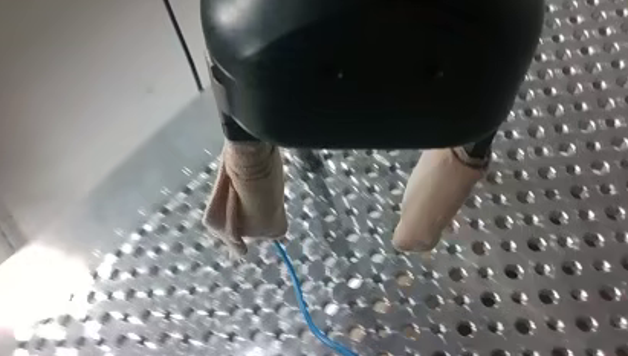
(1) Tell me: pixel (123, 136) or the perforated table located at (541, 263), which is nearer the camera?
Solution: the perforated table located at (541, 263)
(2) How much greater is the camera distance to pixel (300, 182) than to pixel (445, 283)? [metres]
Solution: 0.053 metres
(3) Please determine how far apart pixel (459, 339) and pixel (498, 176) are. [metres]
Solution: 0.098 metres
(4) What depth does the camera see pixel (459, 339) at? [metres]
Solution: 0.232 metres
